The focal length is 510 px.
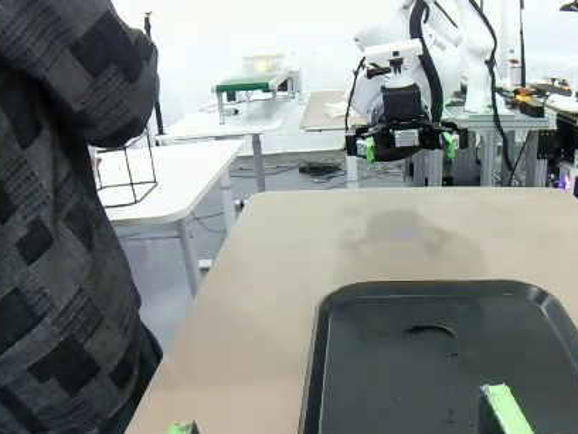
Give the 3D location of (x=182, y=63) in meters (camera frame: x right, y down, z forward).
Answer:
(-0.760, -1.090, 3.478)

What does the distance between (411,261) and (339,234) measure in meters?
0.129

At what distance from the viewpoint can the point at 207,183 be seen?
3.391 ft

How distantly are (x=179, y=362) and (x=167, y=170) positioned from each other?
725 mm

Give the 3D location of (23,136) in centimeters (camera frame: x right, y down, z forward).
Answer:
(-23.0, -7.2, 40.1)

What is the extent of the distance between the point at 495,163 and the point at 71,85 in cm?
236.9

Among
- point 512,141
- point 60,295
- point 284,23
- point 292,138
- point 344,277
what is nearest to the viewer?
point 60,295

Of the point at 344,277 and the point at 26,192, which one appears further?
the point at 344,277

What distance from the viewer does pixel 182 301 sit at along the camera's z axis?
2.260m

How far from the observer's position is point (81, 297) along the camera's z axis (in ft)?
1.502

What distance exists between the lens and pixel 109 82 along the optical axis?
0.427 meters

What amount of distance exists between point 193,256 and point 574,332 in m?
0.911

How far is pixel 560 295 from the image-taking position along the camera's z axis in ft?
1.741

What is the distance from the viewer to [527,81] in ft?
8.067

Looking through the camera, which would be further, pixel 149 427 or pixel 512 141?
pixel 512 141

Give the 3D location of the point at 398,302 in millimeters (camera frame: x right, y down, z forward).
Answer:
(121, 94, 551)

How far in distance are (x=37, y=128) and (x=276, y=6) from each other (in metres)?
3.189

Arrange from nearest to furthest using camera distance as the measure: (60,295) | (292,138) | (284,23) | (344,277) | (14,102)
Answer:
(14,102)
(60,295)
(344,277)
(284,23)
(292,138)

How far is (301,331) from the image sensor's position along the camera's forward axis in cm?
52.1

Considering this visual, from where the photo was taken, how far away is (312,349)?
1.501 feet

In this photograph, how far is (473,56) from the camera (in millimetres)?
2184

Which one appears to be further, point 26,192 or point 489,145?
point 489,145

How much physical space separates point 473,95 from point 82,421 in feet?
7.436
